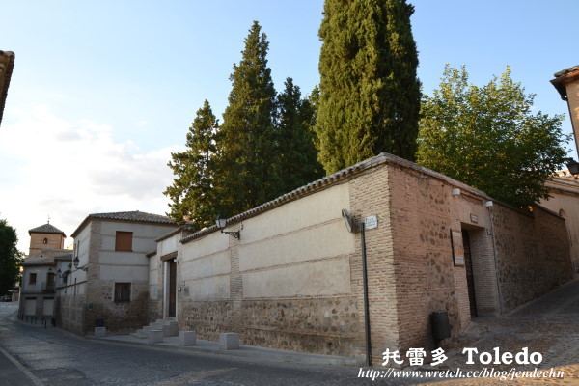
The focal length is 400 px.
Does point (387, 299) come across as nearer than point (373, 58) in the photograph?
Yes

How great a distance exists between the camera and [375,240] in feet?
28.5

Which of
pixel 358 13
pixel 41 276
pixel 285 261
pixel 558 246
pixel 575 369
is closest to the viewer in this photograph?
pixel 575 369

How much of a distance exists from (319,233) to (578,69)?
9664mm

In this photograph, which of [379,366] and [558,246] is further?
[558,246]

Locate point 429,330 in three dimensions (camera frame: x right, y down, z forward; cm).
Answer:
(302, 296, 861)

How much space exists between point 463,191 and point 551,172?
771 cm

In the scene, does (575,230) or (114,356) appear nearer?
(114,356)

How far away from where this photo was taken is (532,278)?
14.3m

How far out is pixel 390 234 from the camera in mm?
8344

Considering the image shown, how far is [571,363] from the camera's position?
21.8ft

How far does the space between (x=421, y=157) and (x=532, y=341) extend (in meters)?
10.8

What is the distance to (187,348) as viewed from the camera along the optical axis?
13.0 meters

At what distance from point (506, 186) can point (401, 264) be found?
30.2 feet

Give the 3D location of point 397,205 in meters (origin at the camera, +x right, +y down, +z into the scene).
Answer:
(2.32, 0.26, 8.63)

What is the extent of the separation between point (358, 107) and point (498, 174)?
22.0 feet

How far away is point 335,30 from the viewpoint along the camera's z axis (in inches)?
560

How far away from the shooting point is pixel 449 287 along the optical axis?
9.59 m

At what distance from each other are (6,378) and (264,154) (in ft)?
48.8

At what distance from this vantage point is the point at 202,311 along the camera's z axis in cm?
1593

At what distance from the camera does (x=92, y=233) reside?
958 inches

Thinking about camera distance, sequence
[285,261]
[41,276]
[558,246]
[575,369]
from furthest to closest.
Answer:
[41,276] → [558,246] → [285,261] → [575,369]

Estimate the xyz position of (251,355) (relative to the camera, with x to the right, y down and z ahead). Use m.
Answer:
(-1.01, 4.30, 10.57)
